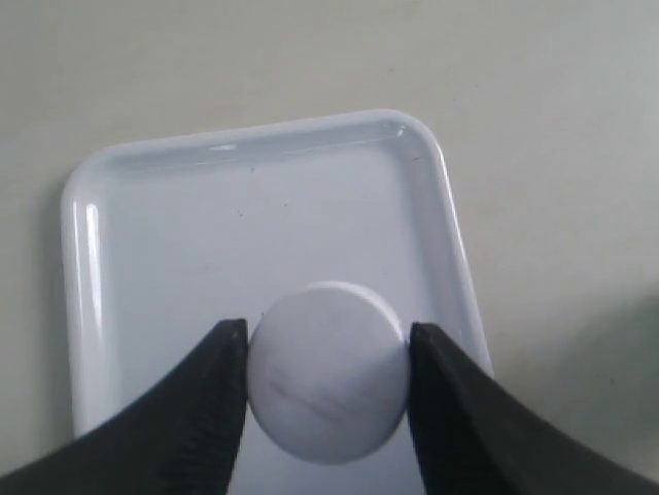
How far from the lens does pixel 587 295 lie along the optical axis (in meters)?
0.256

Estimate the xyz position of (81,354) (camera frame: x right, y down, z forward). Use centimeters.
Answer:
(-12.3, 6.5, 25.6)

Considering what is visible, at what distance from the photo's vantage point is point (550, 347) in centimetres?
25.1

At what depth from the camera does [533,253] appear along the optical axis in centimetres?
26.2

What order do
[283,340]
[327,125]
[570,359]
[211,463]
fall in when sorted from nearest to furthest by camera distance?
[211,463]
[283,340]
[570,359]
[327,125]

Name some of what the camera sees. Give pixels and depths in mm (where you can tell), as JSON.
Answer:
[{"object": "white tray", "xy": [155, 259], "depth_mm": 275}, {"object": "white bottle cap", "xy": [327, 372]}]

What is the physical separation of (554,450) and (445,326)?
205mm

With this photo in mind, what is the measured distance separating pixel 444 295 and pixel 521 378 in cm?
5.5

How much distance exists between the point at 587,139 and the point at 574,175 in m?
0.022

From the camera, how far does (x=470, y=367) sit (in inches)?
3.74

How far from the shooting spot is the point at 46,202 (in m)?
0.279

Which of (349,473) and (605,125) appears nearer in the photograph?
(349,473)

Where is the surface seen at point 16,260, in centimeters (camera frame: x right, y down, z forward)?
(-16.4, 1.9, 27.1)

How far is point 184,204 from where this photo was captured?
0.925ft

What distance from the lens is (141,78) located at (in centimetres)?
29.8

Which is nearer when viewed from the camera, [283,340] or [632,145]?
[283,340]

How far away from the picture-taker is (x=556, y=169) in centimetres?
27.1

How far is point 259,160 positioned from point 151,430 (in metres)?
0.227
